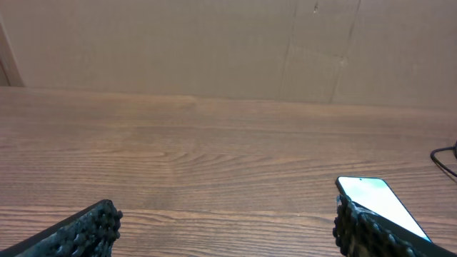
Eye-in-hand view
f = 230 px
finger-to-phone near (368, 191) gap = 32.2 centimetres
